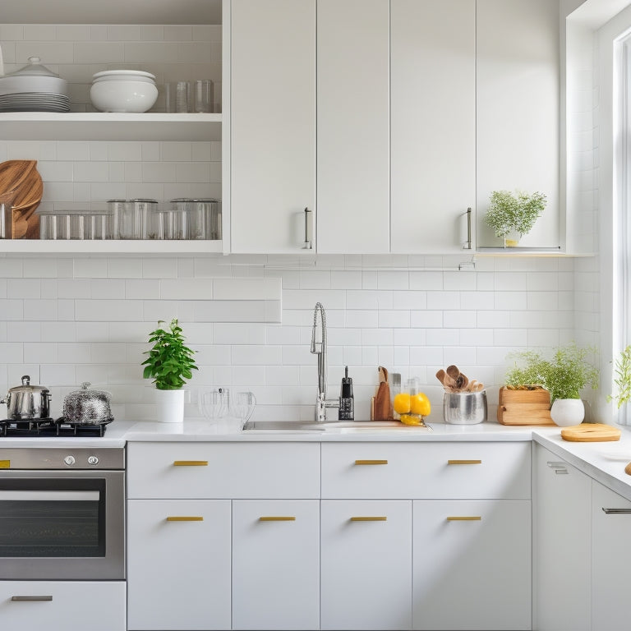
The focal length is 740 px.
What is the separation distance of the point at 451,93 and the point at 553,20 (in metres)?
0.53

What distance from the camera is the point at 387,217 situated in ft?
10.1

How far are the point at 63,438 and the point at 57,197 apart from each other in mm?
1165

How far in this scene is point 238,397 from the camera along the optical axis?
3.27m

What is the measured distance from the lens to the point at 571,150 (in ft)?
10.2

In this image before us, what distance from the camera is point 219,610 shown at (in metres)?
2.92

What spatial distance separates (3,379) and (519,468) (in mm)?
2307

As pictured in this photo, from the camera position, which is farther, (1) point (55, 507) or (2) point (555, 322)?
(2) point (555, 322)

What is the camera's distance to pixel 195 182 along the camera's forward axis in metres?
3.41

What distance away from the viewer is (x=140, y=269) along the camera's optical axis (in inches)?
134

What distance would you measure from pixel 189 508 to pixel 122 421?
25.3 inches

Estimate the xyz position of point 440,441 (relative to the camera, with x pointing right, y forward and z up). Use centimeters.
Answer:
(50, 294, -50)

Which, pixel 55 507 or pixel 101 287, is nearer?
pixel 55 507

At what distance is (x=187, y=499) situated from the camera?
9.56 ft

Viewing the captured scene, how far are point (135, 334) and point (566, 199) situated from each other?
198 centimetres

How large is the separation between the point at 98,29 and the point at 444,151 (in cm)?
169

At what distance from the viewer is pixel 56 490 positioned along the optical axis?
2867mm

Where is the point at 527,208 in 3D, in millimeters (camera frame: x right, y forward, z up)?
(860, 3002, 434)

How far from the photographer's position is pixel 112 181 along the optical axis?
3.41 m

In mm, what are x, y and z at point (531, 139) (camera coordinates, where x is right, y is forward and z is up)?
(900, 3092, 735)
